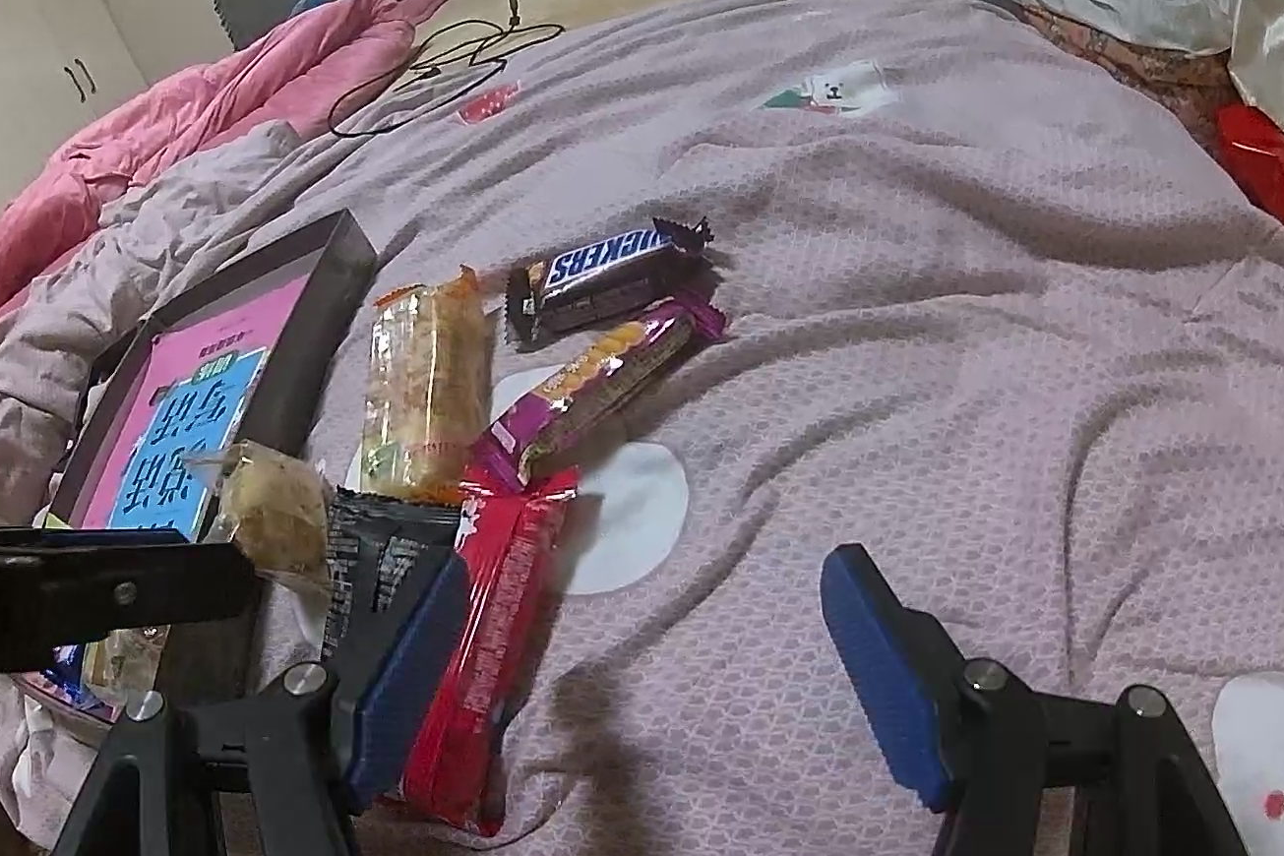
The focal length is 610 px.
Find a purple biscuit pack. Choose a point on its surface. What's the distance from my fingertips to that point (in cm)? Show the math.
Where the fingertips would meet: at (655, 562), depth ~ 12.9 cm
Purple biscuit pack: at (615, 367), depth ~ 18.6 cm
Ahead = object depth - fingertip depth = 18.6 - 12.9 = 5.7 cm
Right of the fingertips ~ -1.2 cm
Down from the fingertips ~ -4.5 cm
Distance = sqrt(ahead**2 + right**2 + down**2) = sqrt(5.7**2 + (-1.2)**2 + (-4.5)**2) = 7.4 cm
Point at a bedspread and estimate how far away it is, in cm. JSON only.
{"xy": [1025, 353], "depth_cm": 17.1}
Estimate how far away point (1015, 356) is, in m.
0.17
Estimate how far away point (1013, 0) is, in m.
0.98
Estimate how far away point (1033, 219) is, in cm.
18.9
